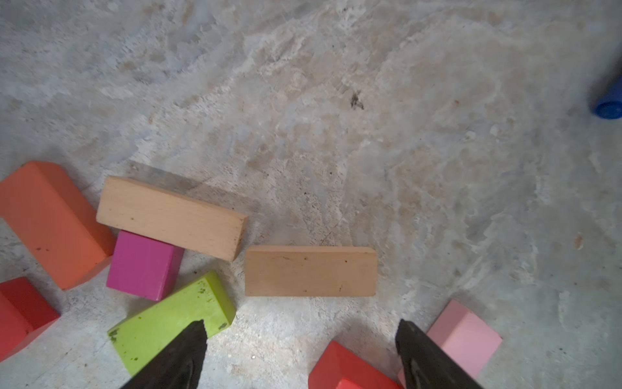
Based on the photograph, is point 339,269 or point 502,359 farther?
point 502,359

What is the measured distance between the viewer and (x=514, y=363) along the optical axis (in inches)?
5.92

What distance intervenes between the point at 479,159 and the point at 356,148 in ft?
0.267

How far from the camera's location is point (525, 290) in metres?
0.148

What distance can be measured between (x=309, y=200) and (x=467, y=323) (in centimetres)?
11.7

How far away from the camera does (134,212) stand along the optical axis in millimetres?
117

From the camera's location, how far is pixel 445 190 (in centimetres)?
14.1

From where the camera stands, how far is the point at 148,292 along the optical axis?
0.119m

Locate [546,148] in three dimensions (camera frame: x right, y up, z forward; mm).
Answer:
(162, 38, 143)

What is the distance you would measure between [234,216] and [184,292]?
0.156ft

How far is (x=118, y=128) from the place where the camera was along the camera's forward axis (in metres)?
0.127

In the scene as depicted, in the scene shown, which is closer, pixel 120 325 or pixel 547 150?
pixel 120 325

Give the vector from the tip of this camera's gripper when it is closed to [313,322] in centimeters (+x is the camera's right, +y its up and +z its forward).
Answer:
(1.0, -1.8, 4.6)

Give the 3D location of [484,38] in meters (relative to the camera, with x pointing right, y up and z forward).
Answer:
(0.116, 0.101, 0.137)

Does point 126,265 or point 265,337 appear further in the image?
point 265,337

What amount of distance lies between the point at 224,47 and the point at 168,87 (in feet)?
0.129

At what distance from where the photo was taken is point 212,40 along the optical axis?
0.128 metres

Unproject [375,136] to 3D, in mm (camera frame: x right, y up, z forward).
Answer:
(47, 43, 136)

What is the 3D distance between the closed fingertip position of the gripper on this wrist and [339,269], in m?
0.043

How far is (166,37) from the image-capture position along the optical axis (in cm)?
12.6

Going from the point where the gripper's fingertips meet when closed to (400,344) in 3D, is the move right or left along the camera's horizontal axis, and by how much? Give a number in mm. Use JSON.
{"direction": "right", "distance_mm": 42}

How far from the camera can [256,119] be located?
0.432 ft

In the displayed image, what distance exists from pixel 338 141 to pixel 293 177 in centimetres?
3.5

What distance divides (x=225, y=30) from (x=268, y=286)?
0.464ft

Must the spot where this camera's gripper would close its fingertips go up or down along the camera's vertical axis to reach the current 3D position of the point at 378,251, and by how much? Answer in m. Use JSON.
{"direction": "up", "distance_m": 0.025}
